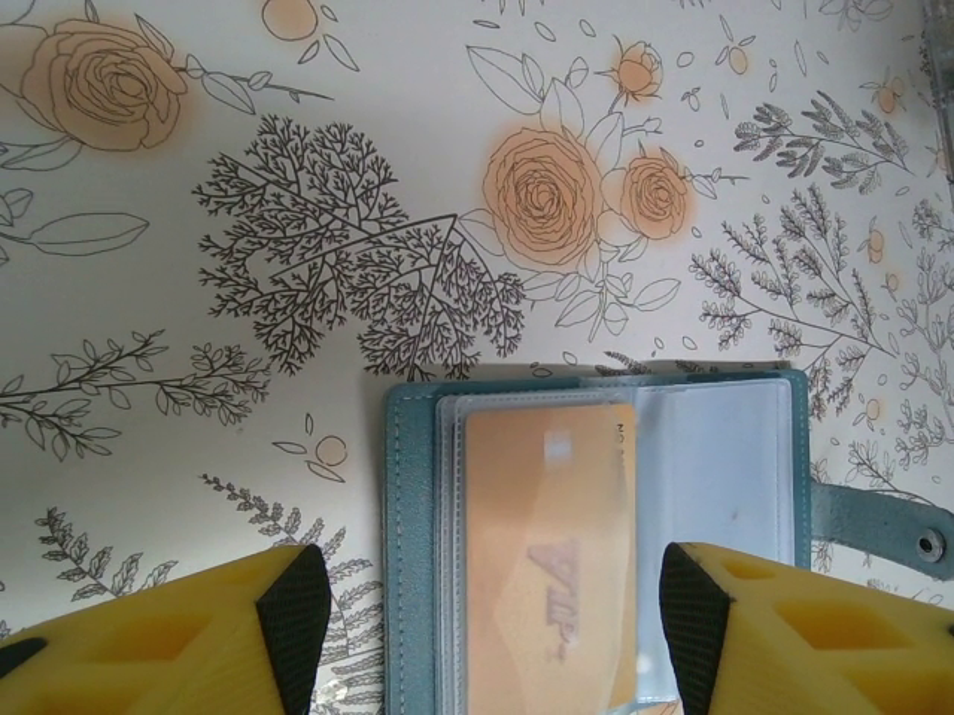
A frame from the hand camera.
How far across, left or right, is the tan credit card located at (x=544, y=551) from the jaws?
Right by 0.014 meters.
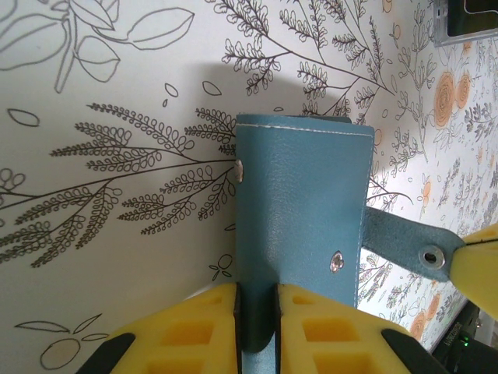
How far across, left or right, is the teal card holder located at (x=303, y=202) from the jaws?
Right by 0.014 meters.
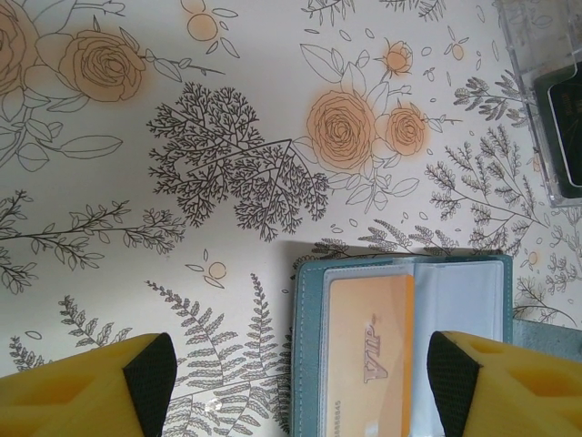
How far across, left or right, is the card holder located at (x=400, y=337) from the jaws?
Right by 0.053 meters.
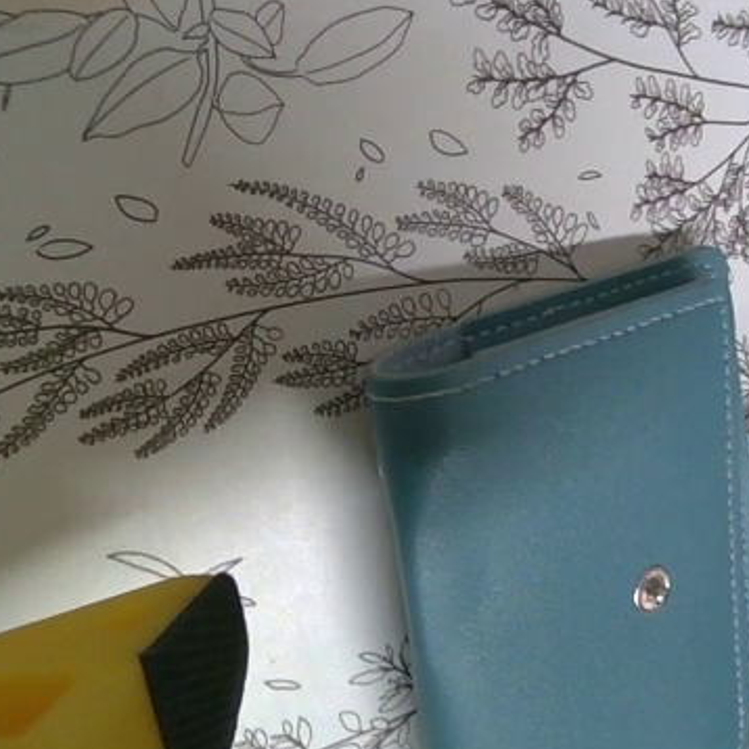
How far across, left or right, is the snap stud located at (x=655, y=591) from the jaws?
Right by 0.029 meters.
